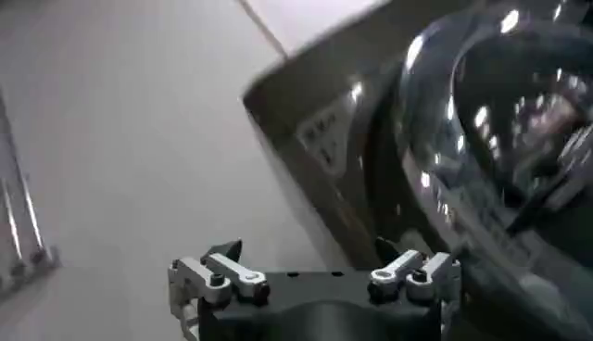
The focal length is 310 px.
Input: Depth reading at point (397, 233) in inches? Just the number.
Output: 19.7
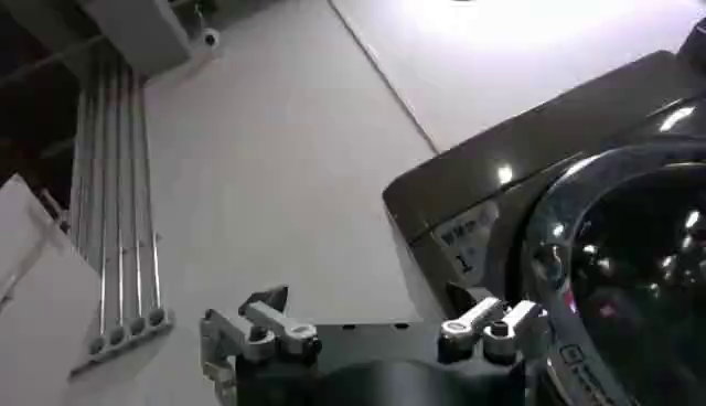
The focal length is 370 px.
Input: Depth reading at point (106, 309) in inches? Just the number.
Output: 66.1
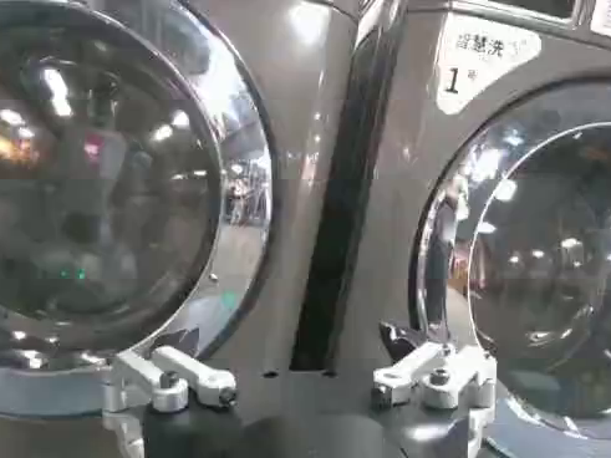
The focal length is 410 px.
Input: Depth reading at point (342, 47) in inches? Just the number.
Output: 23.0
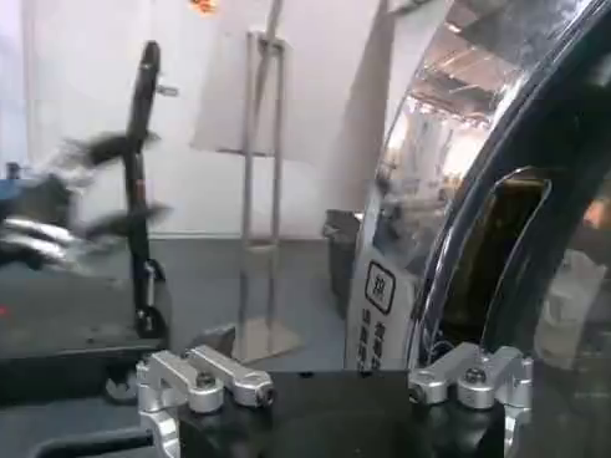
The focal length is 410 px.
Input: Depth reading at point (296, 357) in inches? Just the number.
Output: 54.0
